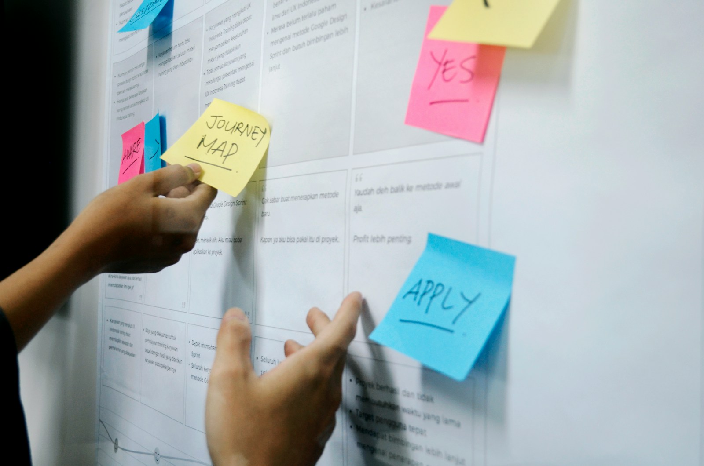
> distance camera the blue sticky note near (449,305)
Maybe 300 millimeters.
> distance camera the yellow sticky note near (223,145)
Maybe 445 millimeters.
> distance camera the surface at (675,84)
Maybe 246 millimeters.
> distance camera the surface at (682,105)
Maybe 244 millimeters.
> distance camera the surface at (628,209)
Maybe 254 millimeters.
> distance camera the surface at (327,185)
Maybe 370 millimeters.
